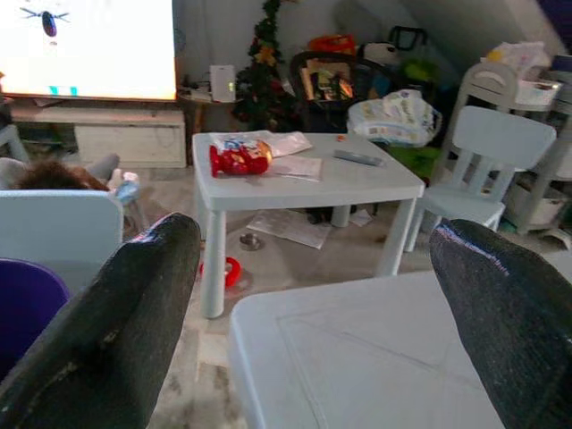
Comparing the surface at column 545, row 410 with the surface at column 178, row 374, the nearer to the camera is the surface at column 545, row 410.
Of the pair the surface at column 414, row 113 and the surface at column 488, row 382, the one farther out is the surface at column 414, row 113.
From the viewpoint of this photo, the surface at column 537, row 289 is 65 millimetres away.
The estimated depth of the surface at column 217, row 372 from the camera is 1004 millimetres.
